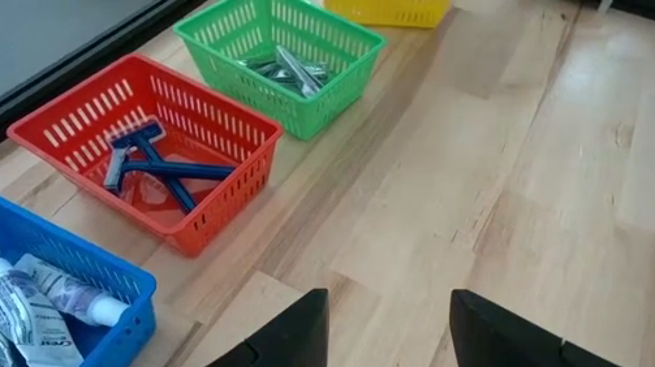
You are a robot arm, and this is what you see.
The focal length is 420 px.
Measured in the wrist cam image, the red basket at [218, 134]'s vertical distance from the end effector's aim line is 1.8 cm up.
Relative to the end effector, the green basket at [236, 31] falls on the left.
The red basket at [218, 134] is positioned to the gripper's left.
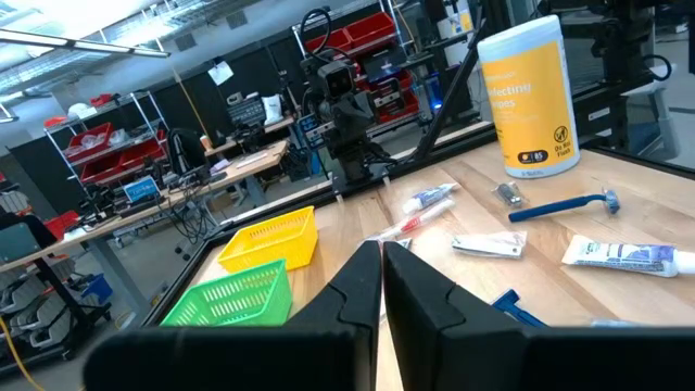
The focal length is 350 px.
Relative to the end effector, the blue razor at [609, 199] falls on the right.
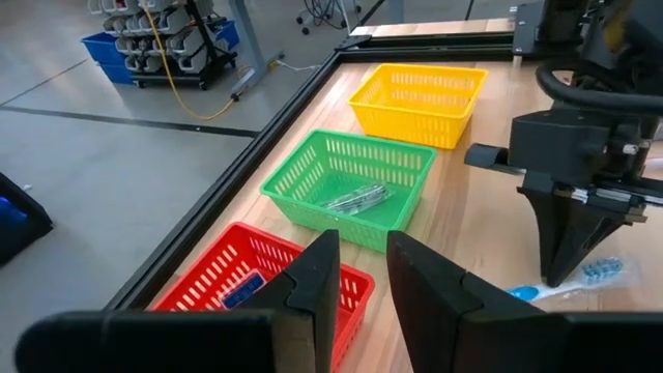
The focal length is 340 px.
Relative to the end effector, the red basket at [247, 249] falls on the left.
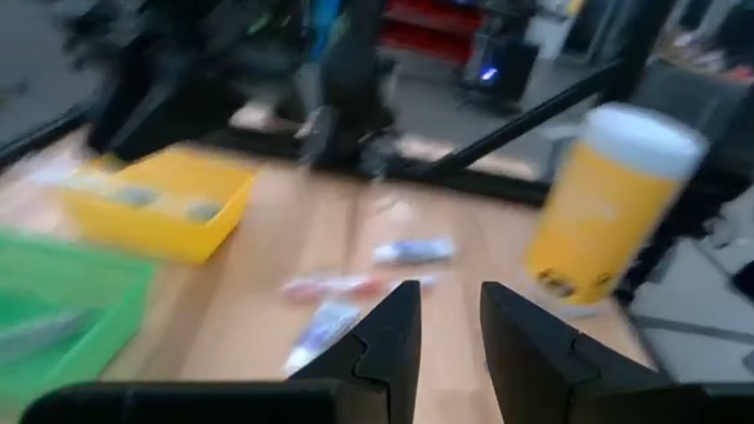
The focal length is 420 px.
Relative to the end effector, the small white toothpaste tube at [332, 322] falls on the left.
